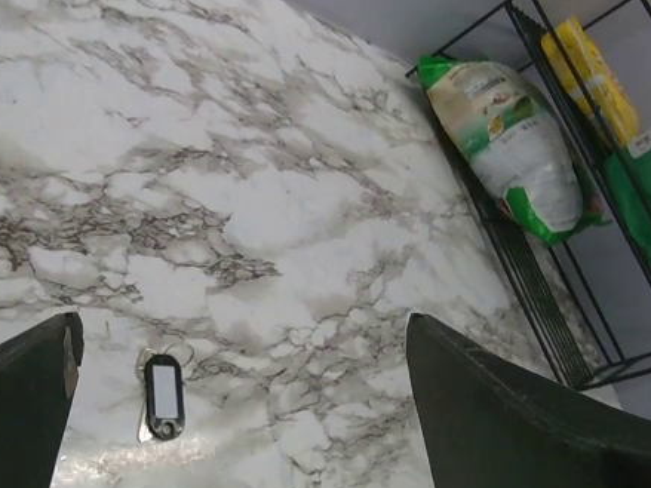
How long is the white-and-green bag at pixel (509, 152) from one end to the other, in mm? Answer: I'd put the white-and-green bag at pixel (509, 152) at 230 millimeters.
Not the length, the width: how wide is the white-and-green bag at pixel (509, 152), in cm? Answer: Around 10.7 centimeters, I'd say.
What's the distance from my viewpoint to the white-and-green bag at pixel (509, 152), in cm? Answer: Roughly 65.4 centimeters.
